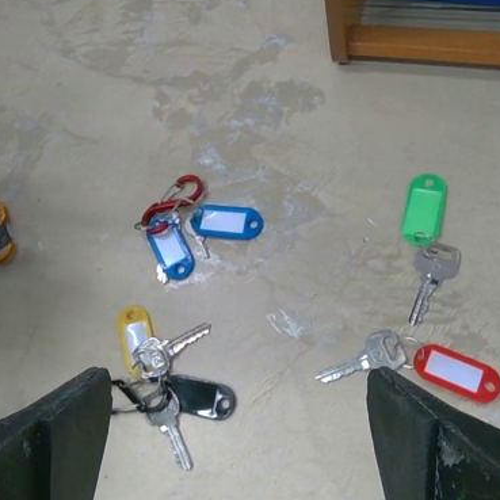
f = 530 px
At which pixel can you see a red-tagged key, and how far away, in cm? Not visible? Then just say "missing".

(458,373), 29.5 centimetres

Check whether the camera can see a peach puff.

No

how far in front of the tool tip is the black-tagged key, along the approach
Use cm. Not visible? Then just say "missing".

8.8 centimetres

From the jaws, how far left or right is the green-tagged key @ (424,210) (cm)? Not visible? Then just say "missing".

Right: 11.3 centimetres

